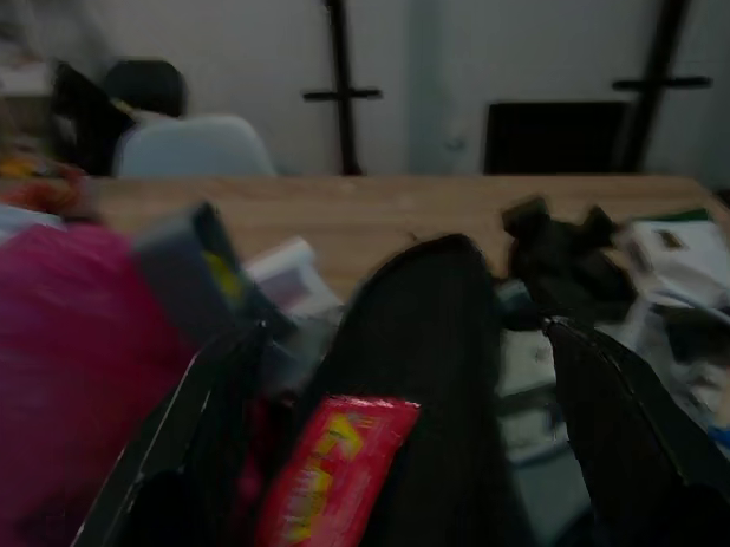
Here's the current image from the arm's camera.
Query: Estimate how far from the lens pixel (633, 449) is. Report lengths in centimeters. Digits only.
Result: 7.5
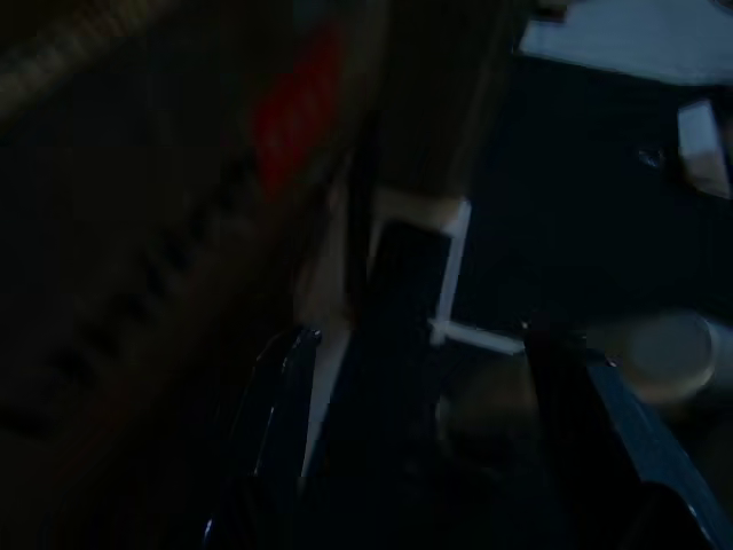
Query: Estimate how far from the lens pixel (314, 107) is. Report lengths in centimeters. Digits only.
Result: 34.3
